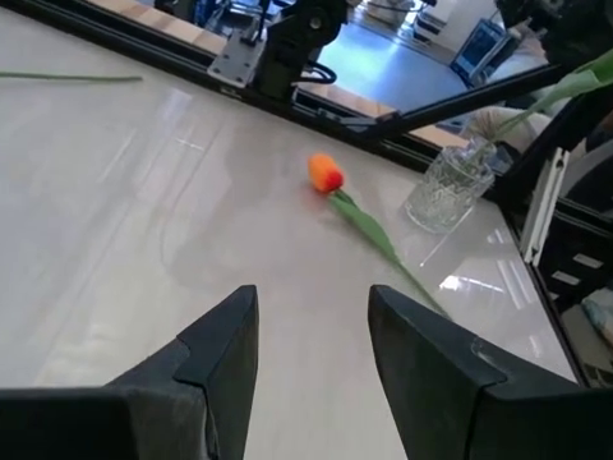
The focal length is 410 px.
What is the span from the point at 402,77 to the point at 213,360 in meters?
3.650

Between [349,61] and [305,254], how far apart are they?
3107 millimetres

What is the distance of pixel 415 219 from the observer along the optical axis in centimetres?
49.0

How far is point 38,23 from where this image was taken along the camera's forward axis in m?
0.466

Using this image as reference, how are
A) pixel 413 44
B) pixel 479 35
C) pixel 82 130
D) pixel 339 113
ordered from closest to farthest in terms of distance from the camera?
pixel 82 130
pixel 339 113
pixel 479 35
pixel 413 44

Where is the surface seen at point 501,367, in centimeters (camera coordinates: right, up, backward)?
(3.0, -2.1, -6.6)

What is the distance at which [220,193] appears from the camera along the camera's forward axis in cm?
38.7

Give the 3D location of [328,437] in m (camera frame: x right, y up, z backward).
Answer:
(0.014, -0.134, -0.266)

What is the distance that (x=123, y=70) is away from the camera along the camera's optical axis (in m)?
0.469

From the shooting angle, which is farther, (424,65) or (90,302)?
(424,65)

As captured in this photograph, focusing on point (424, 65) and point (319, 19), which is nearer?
point (319, 19)

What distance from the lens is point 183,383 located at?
58 mm

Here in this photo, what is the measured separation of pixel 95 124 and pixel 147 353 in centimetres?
24.3

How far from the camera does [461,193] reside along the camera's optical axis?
0.459 meters

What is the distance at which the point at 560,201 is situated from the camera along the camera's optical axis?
2.154ft

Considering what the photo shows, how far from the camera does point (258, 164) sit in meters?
0.446

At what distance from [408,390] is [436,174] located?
41.2 centimetres
